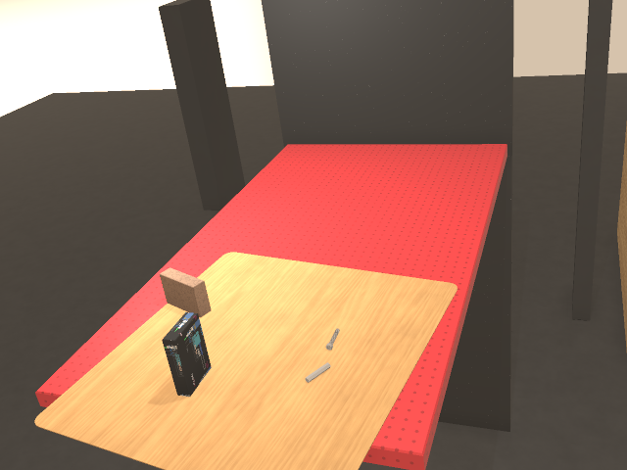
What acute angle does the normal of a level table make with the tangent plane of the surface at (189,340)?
About 0 deg
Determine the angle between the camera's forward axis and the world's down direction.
About 63 deg
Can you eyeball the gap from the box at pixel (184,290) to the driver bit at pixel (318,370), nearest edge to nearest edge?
About 24.1 cm
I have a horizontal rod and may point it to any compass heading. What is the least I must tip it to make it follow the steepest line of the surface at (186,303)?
About 90 deg
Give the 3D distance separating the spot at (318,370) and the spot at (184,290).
About 27.4 cm
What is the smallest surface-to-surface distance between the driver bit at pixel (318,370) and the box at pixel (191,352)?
About 13.9 cm
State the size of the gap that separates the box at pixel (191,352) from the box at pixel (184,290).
About 12.2 cm
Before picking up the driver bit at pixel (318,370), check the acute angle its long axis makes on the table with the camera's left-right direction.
About 42 deg
